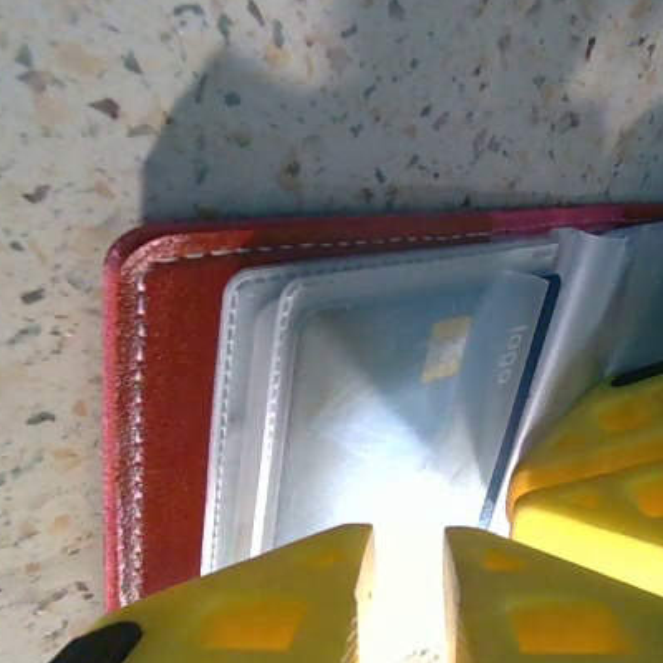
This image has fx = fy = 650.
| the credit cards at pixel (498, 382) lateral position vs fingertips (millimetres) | right by 16 |
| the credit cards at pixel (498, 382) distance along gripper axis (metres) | 0.03 |
